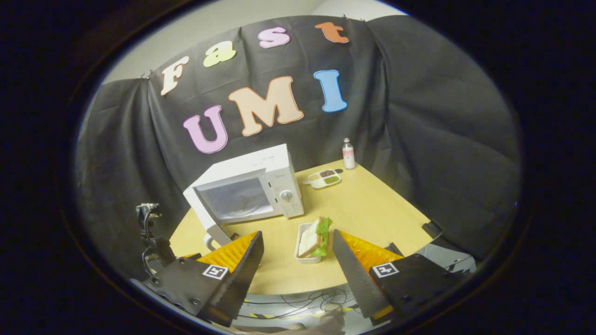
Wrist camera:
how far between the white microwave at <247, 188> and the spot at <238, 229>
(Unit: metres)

0.264m.

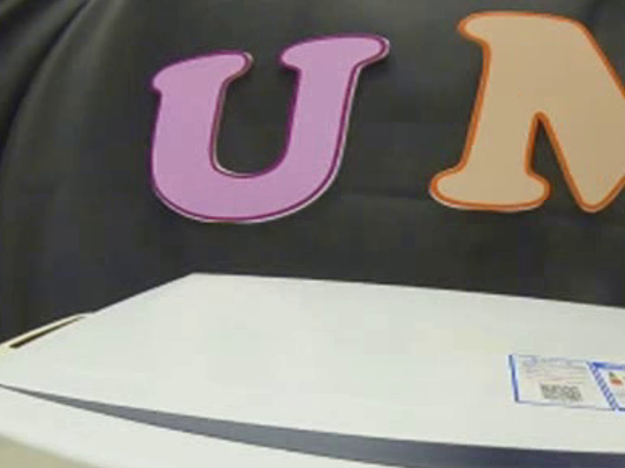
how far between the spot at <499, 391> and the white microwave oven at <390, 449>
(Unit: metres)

0.063m.

